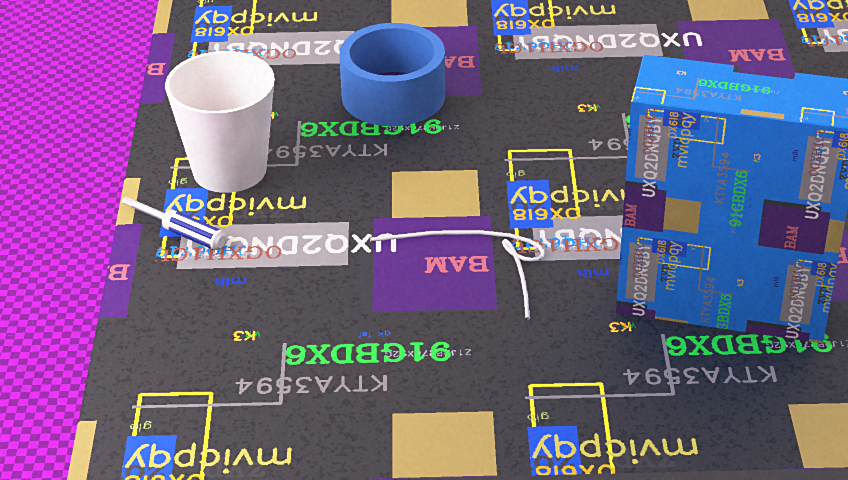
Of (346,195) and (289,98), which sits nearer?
(346,195)

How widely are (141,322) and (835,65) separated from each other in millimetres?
688

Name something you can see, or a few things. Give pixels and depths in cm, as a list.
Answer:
- screwdriver (184, 225): 140.4 cm

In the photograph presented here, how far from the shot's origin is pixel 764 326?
1309mm

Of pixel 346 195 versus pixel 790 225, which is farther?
pixel 346 195

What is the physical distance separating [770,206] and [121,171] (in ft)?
5.094

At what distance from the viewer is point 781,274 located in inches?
50.14

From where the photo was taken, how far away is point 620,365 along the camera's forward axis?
1.293 metres

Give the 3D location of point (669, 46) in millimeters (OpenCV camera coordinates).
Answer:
(231, -182, 1621)

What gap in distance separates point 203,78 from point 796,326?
1.759 feet

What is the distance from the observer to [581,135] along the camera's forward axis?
151.6 centimetres

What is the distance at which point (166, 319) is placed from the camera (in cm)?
134.1

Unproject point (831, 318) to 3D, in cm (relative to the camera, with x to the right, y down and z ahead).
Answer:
(31.4, 6.0, 132.9)

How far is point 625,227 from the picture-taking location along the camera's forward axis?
4.202ft

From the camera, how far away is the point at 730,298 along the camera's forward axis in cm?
130.0

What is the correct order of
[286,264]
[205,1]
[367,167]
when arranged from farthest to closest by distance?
[205,1] > [367,167] > [286,264]

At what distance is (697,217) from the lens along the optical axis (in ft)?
4.130

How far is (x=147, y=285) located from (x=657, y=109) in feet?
1.432
